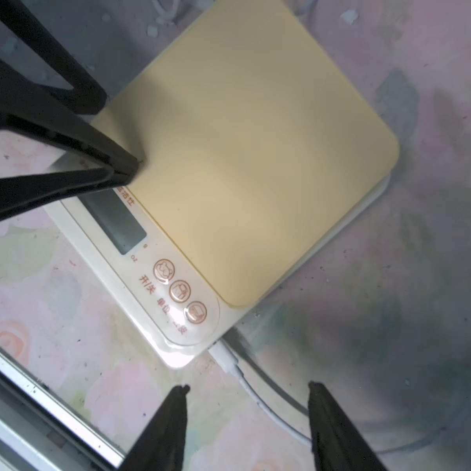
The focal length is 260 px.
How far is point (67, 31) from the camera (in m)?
0.173
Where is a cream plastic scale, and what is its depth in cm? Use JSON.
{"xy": [265, 149], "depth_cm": 14.0}
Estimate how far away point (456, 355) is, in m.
0.178
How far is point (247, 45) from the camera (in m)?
0.140
